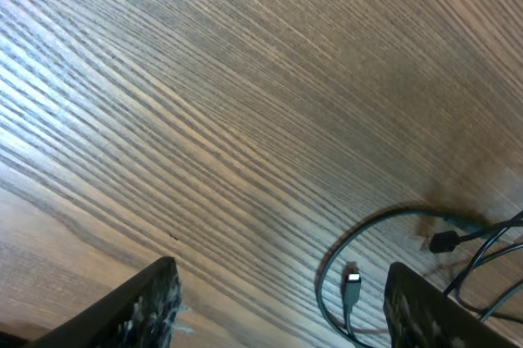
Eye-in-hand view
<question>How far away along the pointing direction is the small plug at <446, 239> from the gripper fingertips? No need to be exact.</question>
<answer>5 in from the fingertips.</answer>
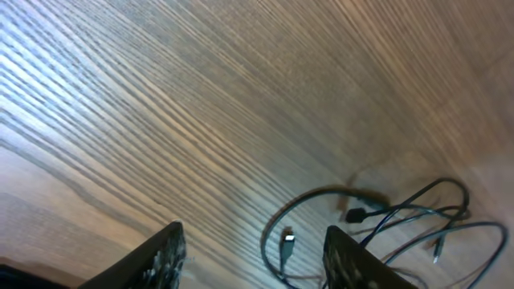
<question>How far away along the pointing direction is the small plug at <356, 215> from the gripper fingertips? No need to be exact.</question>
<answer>5 in from the fingertips.</answer>
